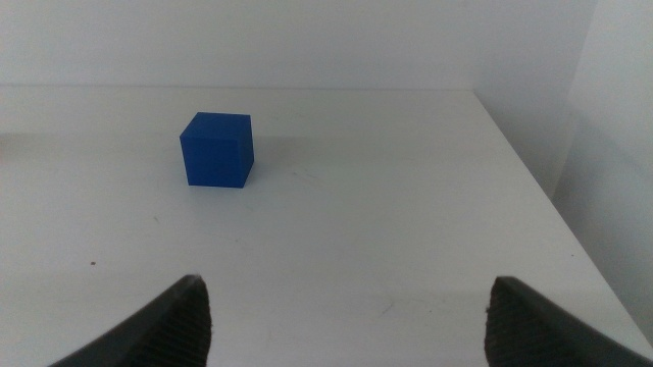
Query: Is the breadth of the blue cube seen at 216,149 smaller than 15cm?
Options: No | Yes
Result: Yes
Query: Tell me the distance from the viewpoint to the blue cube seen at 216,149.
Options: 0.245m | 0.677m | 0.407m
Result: 0.407m
